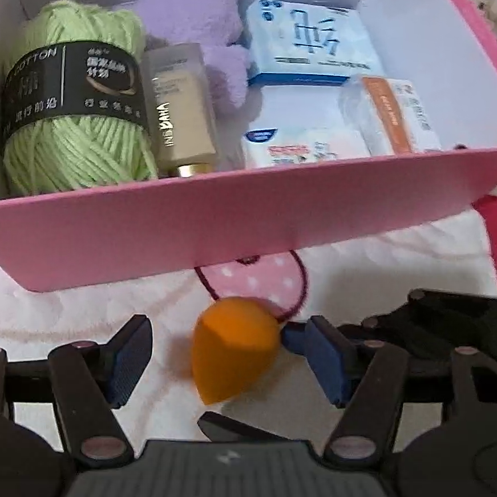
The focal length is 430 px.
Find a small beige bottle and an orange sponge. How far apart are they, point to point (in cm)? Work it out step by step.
Small beige bottle: pixel (185, 118), depth: about 20.7 cm
Orange sponge: pixel (235, 335), depth: about 18.7 cm
Difference across the image: about 10.5 cm
Depth difference = 20.7 - 18.7 = 2.0 cm
Distance = sqrt(difference across the image^2 + depth difference^2) = sqrt(10.5^2 + 2.0^2) = 10.7 cm
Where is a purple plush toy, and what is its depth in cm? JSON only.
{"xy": [200, 13], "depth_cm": 24.5}
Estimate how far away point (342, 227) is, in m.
0.221
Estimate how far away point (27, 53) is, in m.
0.172
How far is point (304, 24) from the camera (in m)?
0.293
